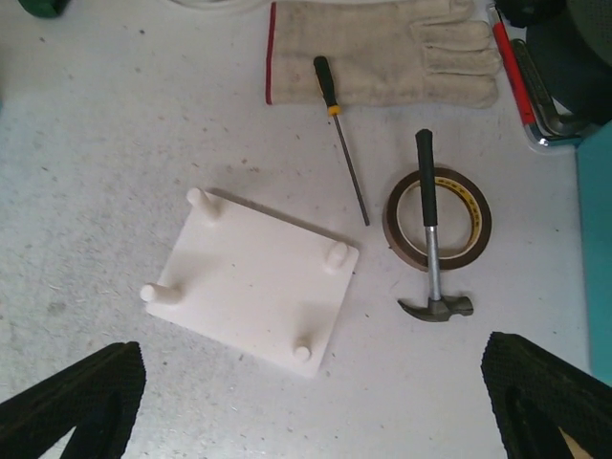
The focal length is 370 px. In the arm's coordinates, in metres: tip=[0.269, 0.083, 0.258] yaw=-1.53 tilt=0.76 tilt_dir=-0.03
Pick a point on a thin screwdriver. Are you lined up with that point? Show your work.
Thin screwdriver: at (321, 66)
Going straight down, the gripper lands at: (292, 343)
Offset right in the picture ≈ 0.026 m
Offset up in the picture ≈ 0.264 m
Picture right, in the arm's axes = (cos(yaw), sin(yaw)) = (cos(-1.53), sin(-1.53)) = (0.041, -0.999)
Picture up, in the arm's axes = (-sin(yaw), cos(yaw)) = (0.999, 0.041)
Move = offset right × picture right + offset up × picture up = 0.026 × (0.041, -0.999) + 0.264 × (0.999, 0.041) = (0.265, -0.015) m
Target = tip + move = (0.269, 0.083) + (0.265, -0.015) = (0.534, 0.068) m
Distance to move = √(0.265² + (-0.015)²) = 0.265 m
Lined up (within 0.02 m)? 0.265 ≥ 0.02, so no
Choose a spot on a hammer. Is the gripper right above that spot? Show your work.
Hammer: at (441, 308)
Going straight down, the gripper lands at: (292, 343)
Offset right in the picture ≈ 0.132 m
Offset up in the picture ≈ 0.030 m
Picture right, in the arm's axes = (cos(yaw), sin(yaw)) = (cos(-1.53), sin(-1.53)) = (0.041, -0.999)
Picture up, in the arm's axes = (-sin(yaw), cos(yaw)) = (0.999, 0.041)
Move = offset right × picture right + offset up × picture up = 0.132 × (0.041, -0.999) + 0.030 × (0.999, 0.041) = (0.035, -0.131) m
Target = tip + move = (0.269, 0.083) + (0.035, -0.131) = (0.304, -0.048) m
Distance to move = √(0.035² + (-0.131)²) = 0.136 m
Lined up (within 0.02 m)? 0.136 ≥ 0.02, so no
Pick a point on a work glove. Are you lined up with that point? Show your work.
Work glove: at (398, 53)
Going straight down, the gripper lands at: (292, 343)
Offset right in the picture ≈ 0.108 m
Offset up in the picture ≈ 0.290 m
Picture right, in the arm's axes = (cos(yaw), sin(yaw)) = (cos(-1.53), sin(-1.53)) = (0.041, -0.999)
Picture up, in the arm's axes = (-sin(yaw), cos(yaw)) = (0.999, 0.041)
Move = offset right × picture right + offset up × picture up = 0.108 × (0.041, -0.999) + 0.290 × (0.999, 0.041) = (0.294, -0.096) m
Target = tip + move = (0.269, 0.083) + (0.294, -0.096) = (0.563, -0.013) m
Distance to move = √(0.294² + (-0.096)²) = 0.309 m
Lined up (within 0.02 m)? 0.309 ≥ 0.02, so no
